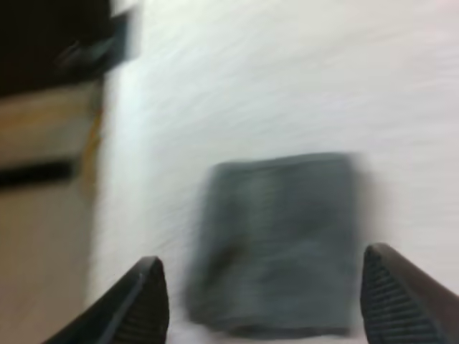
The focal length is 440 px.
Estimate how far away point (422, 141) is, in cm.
37.6
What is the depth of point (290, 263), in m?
0.372
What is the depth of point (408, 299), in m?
0.081
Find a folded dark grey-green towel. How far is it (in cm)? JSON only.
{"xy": [280, 229], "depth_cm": 38.0}
